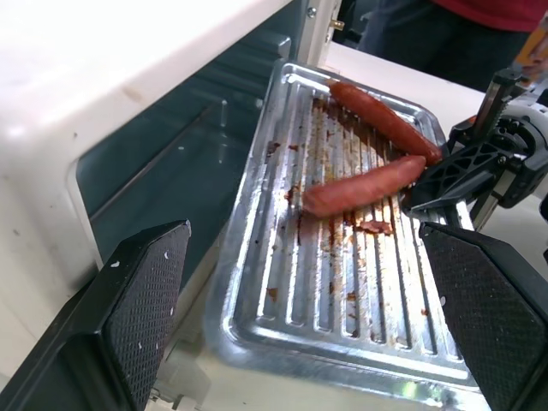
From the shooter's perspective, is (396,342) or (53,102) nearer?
(53,102)

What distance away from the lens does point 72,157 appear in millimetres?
69

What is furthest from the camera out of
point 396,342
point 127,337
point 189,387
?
point 189,387

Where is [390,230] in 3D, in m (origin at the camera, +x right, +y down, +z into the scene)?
(0.066, 0.014, 0.193)

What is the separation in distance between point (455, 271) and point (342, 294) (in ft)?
0.27

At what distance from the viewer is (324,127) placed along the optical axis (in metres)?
0.24

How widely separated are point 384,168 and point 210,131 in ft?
0.65

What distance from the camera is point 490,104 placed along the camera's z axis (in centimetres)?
21.0

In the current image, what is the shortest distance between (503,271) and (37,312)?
11.1 centimetres

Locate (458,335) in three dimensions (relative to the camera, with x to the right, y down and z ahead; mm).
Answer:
(45, 31, 81)

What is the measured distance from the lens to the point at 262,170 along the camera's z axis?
0.645ft

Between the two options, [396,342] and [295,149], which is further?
[295,149]

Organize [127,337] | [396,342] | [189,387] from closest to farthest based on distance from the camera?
[127,337] < [396,342] < [189,387]

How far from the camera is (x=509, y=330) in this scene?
0.211ft

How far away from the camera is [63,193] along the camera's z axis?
0.07 meters

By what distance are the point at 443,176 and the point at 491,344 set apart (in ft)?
0.53

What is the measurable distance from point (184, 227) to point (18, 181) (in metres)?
0.04

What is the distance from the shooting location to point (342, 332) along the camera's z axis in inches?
5.76

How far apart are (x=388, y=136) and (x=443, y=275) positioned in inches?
6.87

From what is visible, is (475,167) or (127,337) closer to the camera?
(127,337)

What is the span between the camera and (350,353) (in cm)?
13.9

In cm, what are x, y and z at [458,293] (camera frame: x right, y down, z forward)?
(4.5, 2.1, 8.2)

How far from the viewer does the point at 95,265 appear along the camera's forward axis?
0.09m
